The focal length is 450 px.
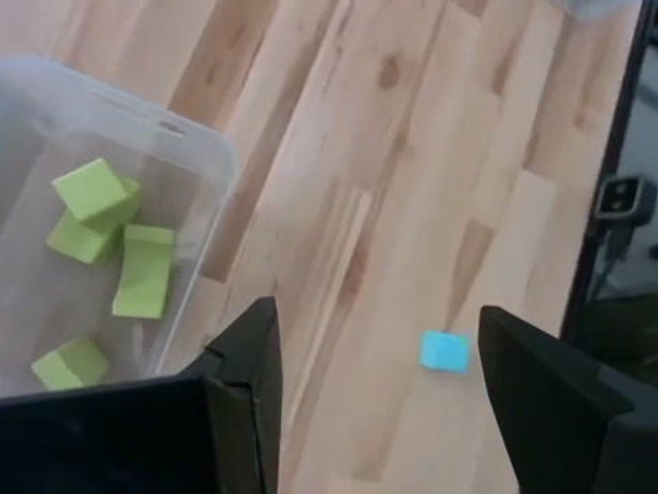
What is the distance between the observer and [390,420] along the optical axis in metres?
0.358

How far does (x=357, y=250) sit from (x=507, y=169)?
0.177 metres

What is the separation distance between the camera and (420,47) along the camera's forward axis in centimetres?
40.9

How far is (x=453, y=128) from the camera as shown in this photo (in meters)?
0.411

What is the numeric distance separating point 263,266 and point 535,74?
336 millimetres

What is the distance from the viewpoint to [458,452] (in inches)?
14.58

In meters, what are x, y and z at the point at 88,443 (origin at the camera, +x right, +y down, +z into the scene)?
(-0.021, 0.018, 0.042)

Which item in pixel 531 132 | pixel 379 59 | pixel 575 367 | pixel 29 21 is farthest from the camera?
pixel 531 132

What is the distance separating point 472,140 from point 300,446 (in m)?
0.309

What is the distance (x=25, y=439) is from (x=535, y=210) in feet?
1.488

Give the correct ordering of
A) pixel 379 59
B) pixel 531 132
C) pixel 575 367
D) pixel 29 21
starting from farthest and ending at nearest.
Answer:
pixel 531 132 > pixel 379 59 > pixel 29 21 > pixel 575 367

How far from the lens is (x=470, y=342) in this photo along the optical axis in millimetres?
383

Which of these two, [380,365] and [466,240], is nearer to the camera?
[380,365]

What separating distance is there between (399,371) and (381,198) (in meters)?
0.148

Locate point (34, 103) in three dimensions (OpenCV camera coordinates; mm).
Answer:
(-199, -97, 323)

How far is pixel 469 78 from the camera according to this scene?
419 mm

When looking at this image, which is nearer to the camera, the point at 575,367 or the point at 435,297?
the point at 575,367

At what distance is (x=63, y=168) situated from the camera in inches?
12.60

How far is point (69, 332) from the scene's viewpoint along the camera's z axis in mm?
310

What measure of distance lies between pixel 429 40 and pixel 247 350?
412 mm

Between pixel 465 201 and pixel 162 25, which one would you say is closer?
pixel 162 25

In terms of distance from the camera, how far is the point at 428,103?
1.333 feet

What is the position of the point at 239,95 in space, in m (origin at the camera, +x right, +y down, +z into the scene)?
(-0.071, -0.122, 0.367)
